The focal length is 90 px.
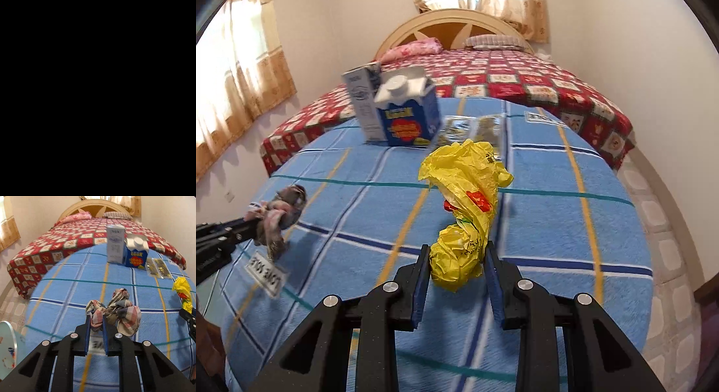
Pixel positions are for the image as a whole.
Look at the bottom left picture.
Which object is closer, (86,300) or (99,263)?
(86,300)

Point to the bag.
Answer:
(183, 291)

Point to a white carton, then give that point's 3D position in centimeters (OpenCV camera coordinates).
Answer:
(115, 243), at (5.4, -15.7, 25.8)

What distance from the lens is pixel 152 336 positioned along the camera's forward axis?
0.499ft

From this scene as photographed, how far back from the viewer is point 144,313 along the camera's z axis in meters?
0.187

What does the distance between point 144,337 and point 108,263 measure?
9.98 inches

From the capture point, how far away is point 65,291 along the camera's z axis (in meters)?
0.233

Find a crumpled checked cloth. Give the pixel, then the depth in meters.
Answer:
(120,310), 0.119 meters

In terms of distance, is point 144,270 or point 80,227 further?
point 80,227

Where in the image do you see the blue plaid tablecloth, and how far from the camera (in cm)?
(68,289), 23.7 cm

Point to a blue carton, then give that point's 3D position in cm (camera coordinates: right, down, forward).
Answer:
[136,253], at (12.2, -12.7, 25.5)

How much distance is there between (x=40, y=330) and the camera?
0.162m

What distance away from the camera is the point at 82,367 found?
12.2 centimetres

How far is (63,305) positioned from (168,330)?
252mm

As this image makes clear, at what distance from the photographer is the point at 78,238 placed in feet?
1.738

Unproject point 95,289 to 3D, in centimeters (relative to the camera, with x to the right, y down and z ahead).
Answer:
(-0.7, -1.2, 23.6)

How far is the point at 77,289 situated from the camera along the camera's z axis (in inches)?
9.32

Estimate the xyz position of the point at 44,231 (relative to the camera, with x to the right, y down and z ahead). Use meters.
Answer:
(-1.553, -1.850, 1.921)

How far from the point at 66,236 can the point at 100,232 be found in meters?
0.290

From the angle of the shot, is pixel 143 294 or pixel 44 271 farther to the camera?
pixel 44 271

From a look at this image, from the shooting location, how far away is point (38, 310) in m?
0.195

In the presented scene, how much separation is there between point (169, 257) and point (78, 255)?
0.601m
